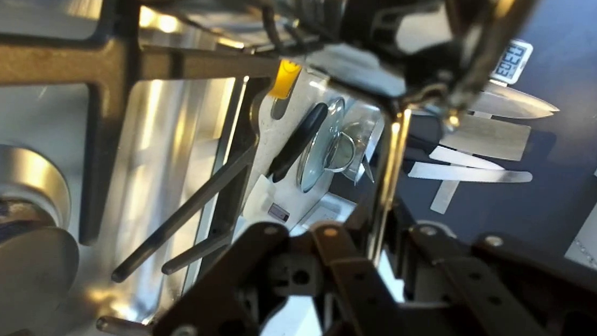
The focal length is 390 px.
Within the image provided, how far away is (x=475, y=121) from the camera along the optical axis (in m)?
0.823

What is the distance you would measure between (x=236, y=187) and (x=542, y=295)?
0.216 metres

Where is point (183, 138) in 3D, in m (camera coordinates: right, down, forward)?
(-0.080, -0.021, 0.274)

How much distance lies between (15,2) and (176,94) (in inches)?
3.84

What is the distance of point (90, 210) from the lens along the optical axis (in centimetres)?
15.3

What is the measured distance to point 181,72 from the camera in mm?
169

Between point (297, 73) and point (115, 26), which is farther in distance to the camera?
point (297, 73)

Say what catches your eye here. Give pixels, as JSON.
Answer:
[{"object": "thin steel handle", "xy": [389, 173]}, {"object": "pot", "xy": [277, 6]}]

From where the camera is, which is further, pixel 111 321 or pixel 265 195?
pixel 265 195

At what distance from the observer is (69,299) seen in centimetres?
25.4

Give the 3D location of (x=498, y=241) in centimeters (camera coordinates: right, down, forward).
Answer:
(6.1, 2.2, 12.0)

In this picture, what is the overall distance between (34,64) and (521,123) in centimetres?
86.4

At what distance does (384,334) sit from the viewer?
0.248ft

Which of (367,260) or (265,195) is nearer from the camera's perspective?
(367,260)

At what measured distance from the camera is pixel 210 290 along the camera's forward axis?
98 millimetres

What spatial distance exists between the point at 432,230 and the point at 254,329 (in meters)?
0.070

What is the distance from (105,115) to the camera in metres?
0.139

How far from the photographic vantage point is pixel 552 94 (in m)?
0.764
